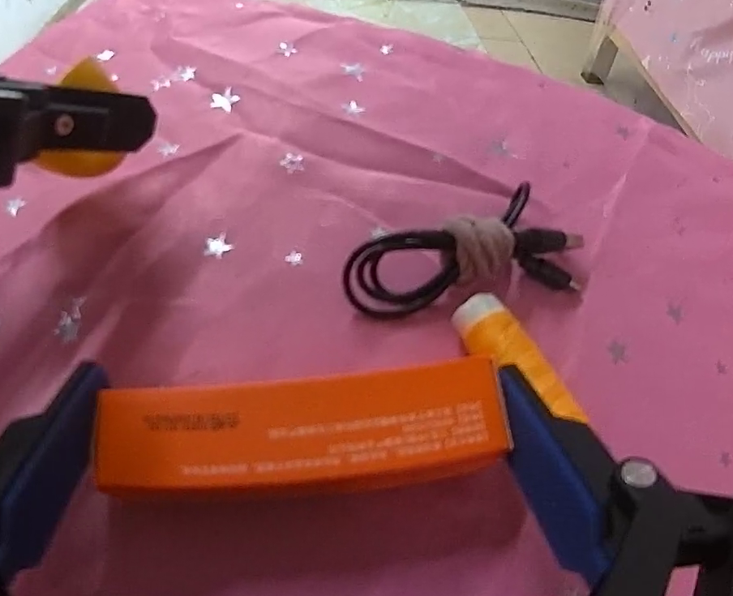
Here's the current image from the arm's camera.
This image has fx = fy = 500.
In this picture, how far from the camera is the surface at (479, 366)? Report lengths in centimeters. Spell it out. Eleven centimetres.
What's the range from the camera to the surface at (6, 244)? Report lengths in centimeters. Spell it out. Fifteen centimetres.
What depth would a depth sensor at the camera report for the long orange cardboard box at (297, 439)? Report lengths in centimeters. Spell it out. Ten centimetres.
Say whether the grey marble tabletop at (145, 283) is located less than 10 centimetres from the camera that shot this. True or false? Not in the image.
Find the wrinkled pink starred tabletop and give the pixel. (452, 152)
